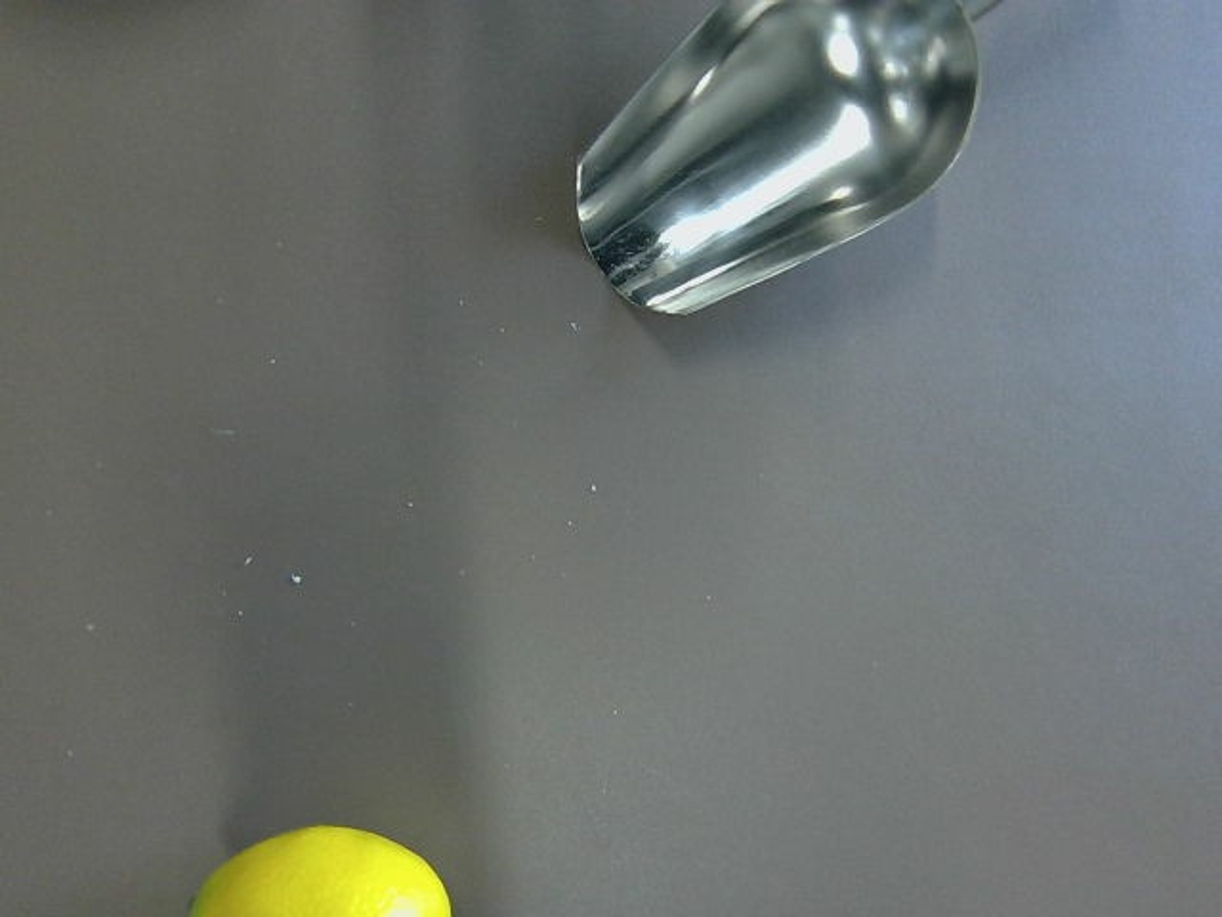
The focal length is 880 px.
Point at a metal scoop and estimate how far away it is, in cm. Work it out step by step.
Pixel: (799, 119)
Endpoints: (579, 219), (972, 33)
Apparent size = sqrt((972 - 579)^2 + (219 - 33)^2) = 435 px
Physical size: about 14.8 cm
Distance = focal length * physical size / apparent size = 880 * 14.8 / 435 = 29.9 cm
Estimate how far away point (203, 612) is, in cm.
33.7
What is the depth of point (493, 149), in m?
0.34
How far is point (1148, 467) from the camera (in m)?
0.35
